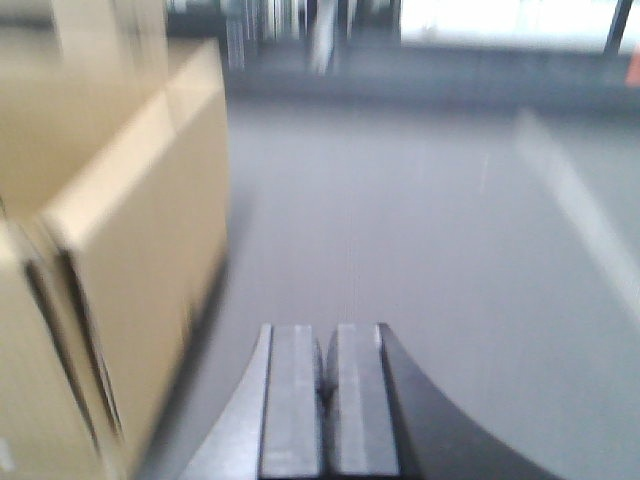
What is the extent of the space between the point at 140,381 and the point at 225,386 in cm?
8.5

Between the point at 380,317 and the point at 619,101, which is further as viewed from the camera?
the point at 619,101

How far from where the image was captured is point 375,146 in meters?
0.779

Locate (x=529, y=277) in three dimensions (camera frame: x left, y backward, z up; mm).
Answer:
(-222, -521, -56)

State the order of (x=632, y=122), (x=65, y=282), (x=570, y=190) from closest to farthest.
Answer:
(x=65, y=282) < (x=570, y=190) < (x=632, y=122)

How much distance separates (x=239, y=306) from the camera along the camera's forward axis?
18.53 inches

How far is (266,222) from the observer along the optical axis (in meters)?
0.595

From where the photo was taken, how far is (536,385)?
40.2 cm

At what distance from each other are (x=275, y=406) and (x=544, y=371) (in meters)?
0.395

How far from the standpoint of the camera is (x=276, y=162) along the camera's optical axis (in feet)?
2.382

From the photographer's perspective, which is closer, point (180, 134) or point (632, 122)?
point (180, 134)

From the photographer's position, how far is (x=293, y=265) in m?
0.528

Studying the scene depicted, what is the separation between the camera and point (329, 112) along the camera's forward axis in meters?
0.877

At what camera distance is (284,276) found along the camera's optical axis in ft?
1.678

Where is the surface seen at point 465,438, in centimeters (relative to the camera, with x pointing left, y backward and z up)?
(-2.1, -7.2, -3.1)

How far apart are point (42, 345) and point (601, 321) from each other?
1.507 feet

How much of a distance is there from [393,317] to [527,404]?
5.20 inches

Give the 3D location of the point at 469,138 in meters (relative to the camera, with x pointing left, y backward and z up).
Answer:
(-0.246, -0.804, 0.140)

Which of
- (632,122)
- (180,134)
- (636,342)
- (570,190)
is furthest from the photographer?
(632,122)

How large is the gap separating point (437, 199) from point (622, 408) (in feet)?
1.083

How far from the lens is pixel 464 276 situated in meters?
0.518

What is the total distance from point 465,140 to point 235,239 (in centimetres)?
43.6

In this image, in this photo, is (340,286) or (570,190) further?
(570,190)
